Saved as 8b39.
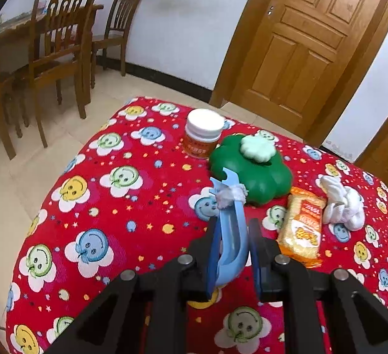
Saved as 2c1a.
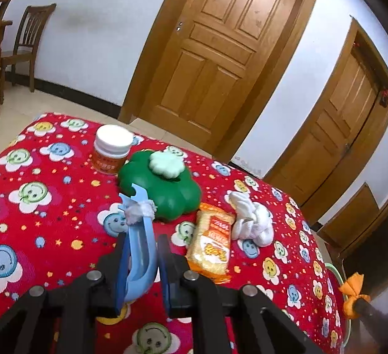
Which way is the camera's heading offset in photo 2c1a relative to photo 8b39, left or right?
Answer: right
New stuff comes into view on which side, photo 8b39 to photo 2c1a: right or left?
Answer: right
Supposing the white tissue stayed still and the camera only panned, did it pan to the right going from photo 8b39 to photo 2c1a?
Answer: yes
